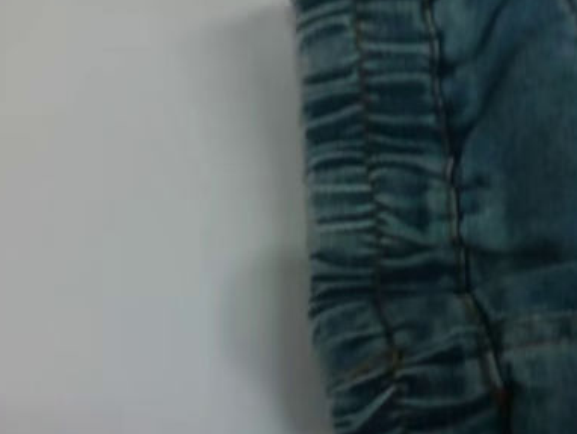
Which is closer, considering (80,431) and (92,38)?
(80,431)

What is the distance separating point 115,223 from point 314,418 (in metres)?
0.09

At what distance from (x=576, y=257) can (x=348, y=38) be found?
0.10 m

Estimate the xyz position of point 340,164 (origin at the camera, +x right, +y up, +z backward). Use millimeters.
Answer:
(16, 16, -278)

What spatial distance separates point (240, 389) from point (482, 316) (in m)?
0.07

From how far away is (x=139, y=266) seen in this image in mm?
272

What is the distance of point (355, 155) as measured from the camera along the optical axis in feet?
0.91

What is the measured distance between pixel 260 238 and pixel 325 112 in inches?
1.73

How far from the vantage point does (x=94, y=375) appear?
0.845 feet

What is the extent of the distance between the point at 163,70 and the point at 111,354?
0.10 metres

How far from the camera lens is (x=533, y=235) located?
0.26 m

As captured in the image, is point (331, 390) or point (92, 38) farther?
point (92, 38)

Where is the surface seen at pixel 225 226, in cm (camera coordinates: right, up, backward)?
(-1.9, -0.3, -27.7)

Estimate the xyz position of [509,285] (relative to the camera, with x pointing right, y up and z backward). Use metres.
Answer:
(0.060, -0.018, -0.247)

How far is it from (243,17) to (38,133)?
0.08 metres

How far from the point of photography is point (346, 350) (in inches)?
9.84

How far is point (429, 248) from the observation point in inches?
10.31

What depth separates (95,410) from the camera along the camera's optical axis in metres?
0.25

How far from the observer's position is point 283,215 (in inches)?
10.91

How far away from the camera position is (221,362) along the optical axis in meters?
0.26
